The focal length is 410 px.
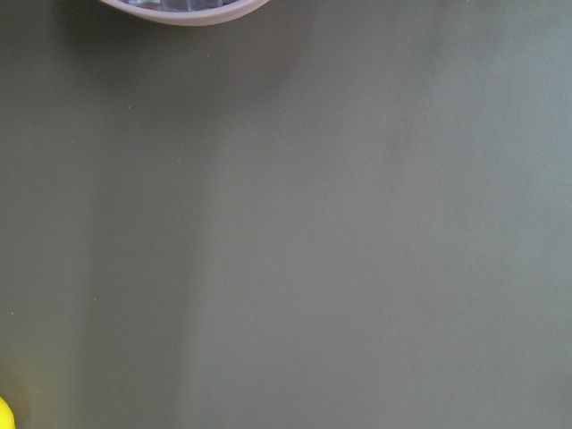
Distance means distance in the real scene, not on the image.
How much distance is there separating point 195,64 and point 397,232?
22.1 centimetres

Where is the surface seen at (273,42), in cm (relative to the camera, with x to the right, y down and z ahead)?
(-1.1, -14.0, 33.8)

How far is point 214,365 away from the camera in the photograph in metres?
0.368

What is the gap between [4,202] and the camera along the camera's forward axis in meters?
0.344

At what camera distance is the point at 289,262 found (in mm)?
360

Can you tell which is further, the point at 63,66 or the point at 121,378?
the point at 121,378

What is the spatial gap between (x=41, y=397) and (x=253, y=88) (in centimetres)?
32.9

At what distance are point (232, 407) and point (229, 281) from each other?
0.384 feet

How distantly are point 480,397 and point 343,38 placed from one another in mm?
343

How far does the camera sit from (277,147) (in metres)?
0.348

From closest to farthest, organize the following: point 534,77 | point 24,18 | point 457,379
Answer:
point 24,18 < point 534,77 < point 457,379

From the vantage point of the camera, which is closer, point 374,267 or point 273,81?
point 273,81

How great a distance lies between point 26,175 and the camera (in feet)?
1.124

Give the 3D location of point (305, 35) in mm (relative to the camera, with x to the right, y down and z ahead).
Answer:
(15, -146, 338)

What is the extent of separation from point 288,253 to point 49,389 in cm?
24.4

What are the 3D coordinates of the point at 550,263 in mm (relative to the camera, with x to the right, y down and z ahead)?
(237, 45, 370)

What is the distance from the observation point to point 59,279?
1.161ft

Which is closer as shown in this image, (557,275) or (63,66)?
(63,66)

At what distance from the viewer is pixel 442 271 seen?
0.366 m

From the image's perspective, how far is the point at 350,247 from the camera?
1.183 feet

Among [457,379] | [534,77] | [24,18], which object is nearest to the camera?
[24,18]

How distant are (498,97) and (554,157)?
0.073 metres

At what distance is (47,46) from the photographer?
332 mm
